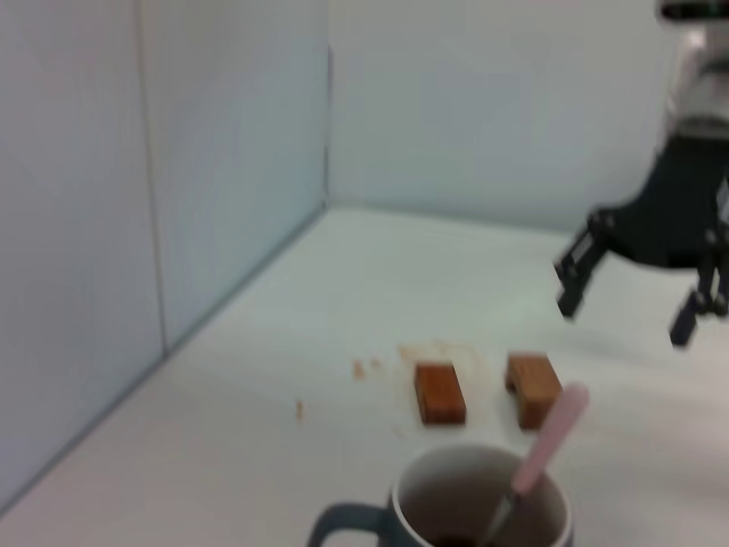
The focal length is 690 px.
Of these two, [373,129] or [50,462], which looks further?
[373,129]

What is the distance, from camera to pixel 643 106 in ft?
2.662

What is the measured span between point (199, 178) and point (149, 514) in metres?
0.280

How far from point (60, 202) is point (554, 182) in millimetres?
617

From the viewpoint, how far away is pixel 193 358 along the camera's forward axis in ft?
1.882

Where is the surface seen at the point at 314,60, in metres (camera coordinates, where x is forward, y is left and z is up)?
(0.807, 0.048, 0.250)

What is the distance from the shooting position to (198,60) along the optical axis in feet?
1.817

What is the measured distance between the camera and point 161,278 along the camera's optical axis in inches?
21.61

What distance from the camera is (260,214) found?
0.721 metres

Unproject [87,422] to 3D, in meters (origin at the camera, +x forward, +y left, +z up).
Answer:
(0.484, 0.186, -0.101)

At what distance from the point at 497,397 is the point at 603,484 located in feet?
0.350

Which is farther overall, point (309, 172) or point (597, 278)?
point (309, 172)

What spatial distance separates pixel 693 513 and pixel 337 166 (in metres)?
0.606

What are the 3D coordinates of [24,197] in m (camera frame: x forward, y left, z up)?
(0.393, 0.186, 0.044)

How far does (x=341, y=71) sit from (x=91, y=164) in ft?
1.561

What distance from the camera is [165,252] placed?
0.549 metres

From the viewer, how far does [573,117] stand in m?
0.829

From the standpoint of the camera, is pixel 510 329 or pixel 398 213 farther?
pixel 398 213

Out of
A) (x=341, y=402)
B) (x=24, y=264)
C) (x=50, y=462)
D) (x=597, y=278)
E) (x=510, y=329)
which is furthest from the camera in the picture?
(x=597, y=278)

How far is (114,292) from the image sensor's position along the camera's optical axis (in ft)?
1.611

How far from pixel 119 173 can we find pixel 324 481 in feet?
0.812

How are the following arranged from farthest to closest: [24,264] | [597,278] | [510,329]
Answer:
[597,278], [510,329], [24,264]

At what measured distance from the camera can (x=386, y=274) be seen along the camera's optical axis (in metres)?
0.735
